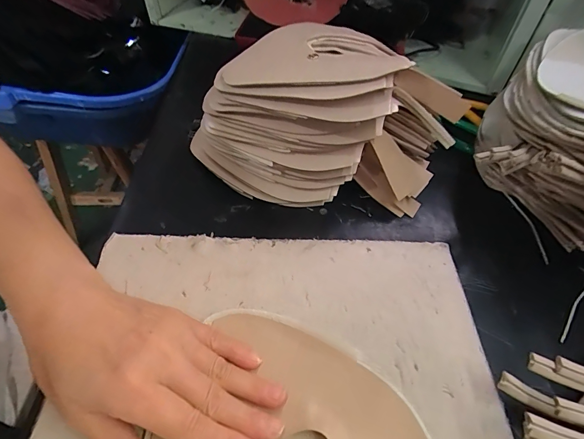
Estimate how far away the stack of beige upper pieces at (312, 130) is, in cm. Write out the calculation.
Edges: (218, 70), (428, 183)
Real span ~ 24.0 cm
Span in the image = sqrt((428 - 218)**2 + (183 - 70)**2) = 238 px
Focal length ~ 350 px
Distance = focal length * real span / span in the image = 350 * 24.0 / 238 = 35.3 cm
